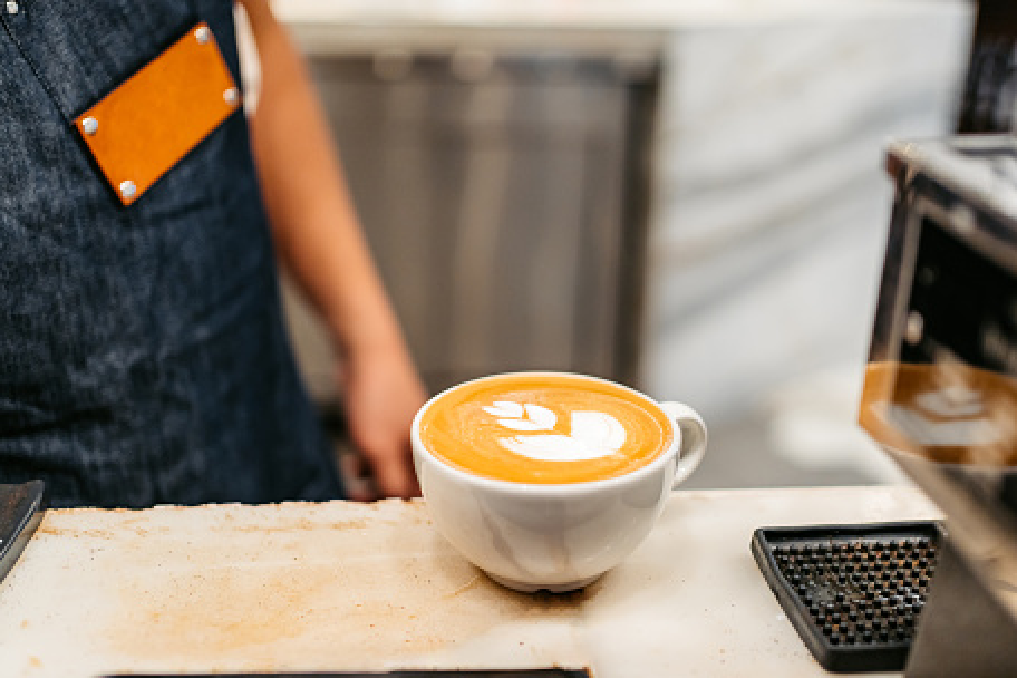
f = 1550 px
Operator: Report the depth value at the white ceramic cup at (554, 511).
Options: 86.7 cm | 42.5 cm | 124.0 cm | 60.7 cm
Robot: 60.7 cm
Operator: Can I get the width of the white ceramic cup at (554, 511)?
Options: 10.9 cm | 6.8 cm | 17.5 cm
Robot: 10.9 cm
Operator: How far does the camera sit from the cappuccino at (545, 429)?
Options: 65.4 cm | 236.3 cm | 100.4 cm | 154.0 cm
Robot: 65.4 cm
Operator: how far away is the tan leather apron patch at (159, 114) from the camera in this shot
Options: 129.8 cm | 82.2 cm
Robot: 82.2 cm
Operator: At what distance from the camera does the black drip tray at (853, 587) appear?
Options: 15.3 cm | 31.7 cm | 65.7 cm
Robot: 65.7 cm
